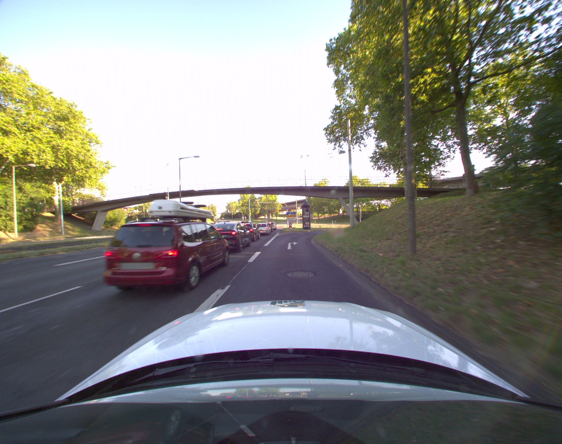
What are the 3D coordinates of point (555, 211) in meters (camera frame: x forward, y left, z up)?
(4.65, -5.99, 0.20)

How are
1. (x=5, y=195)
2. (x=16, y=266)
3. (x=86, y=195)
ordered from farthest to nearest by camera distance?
(x=86, y=195)
(x=5, y=195)
(x=16, y=266)

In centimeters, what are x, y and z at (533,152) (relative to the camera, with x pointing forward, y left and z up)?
(451, -532, 144)

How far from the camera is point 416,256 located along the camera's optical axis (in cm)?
648

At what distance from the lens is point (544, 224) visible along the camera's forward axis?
5043mm

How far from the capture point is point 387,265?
18.8 ft

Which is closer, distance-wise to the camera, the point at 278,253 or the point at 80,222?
the point at 278,253

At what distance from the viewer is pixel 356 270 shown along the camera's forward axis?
5742mm

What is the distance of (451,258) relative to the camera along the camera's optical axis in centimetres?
564

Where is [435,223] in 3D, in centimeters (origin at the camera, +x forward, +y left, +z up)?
(882, -631, -12)

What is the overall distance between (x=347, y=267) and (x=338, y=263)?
24.3 inches

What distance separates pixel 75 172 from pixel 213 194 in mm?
28640

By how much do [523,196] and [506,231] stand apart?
1.56 m

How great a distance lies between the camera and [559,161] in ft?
14.8

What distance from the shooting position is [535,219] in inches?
200

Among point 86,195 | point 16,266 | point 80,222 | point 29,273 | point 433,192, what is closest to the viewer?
point 29,273

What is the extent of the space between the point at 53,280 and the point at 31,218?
41.3m

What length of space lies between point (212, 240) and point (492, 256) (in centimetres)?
717

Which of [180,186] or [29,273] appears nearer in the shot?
[29,273]

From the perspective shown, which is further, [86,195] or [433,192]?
[86,195]

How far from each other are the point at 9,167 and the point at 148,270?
1829 inches

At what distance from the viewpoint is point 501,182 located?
194 inches

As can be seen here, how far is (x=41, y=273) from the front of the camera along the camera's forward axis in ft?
20.8
